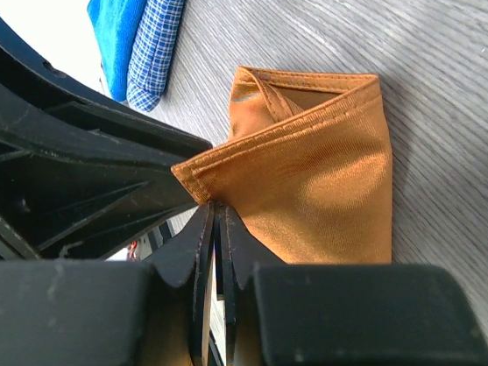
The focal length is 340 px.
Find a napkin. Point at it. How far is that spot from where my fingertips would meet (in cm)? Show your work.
Where the fingertips would meet: pixel (215, 211), depth ~ 14.9 cm
Napkin: pixel (317, 188), depth ~ 12.5 cm
Ahead = object depth - fingertip depth = 12.5 - 14.9 = -2.4 cm
Right of the fingertips ~ 3.8 cm
Down from the fingertips ~ -1.1 cm
Distance = sqrt(ahead**2 + right**2 + down**2) = sqrt((-2.4)**2 + 3.8**2 + (-1.1)**2) = 4.6 cm
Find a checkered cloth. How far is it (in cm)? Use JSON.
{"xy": [159, 44], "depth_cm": 28.2}
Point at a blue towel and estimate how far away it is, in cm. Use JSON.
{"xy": [129, 5], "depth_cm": 27.7}
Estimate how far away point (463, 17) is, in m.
0.099
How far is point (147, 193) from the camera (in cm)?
14.1
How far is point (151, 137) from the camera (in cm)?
14.8
